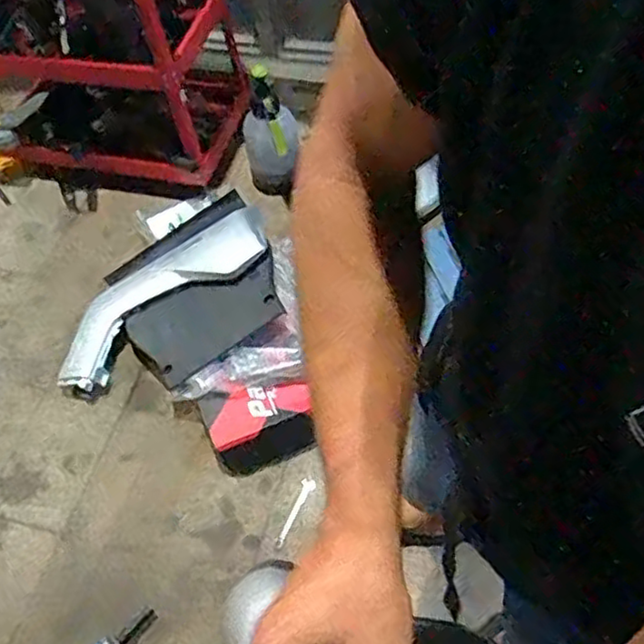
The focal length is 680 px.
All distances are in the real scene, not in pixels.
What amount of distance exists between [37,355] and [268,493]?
65.8 cm

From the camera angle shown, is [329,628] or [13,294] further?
[13,294]

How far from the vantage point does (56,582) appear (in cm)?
129.9

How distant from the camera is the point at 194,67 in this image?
1789mm

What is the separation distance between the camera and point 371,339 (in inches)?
14.44

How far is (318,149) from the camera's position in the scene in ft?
1.25

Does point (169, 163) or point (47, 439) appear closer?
point (47, 439)

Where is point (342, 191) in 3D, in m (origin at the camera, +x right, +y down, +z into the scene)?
(0.012, -0.072, 0.378)

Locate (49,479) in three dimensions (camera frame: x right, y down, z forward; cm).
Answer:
(-56.2, 32.4, 140.4)

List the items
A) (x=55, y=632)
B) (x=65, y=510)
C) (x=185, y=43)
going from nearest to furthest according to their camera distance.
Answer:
1. (x=55, y=632)
2. (x=65, y=510)
3. (x=185, y=43)

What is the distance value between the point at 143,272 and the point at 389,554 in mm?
1299

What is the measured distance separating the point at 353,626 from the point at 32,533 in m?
1.23

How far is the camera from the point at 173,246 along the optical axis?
5.104ft

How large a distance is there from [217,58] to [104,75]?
35.7 cm

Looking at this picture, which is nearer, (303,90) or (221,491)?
(221,491)

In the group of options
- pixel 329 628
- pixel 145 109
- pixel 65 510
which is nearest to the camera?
pixel 329 628

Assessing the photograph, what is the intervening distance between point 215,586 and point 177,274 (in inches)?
25.92

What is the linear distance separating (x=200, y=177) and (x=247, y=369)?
0.63 metres

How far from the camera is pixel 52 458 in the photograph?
1421 mm

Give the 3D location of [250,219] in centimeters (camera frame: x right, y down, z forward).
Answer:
(-16.1, -23.0, 152.8)

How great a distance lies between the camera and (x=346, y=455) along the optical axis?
1.155ft

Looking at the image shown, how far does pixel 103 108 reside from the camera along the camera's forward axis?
1.77 metres

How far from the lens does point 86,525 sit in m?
1.37
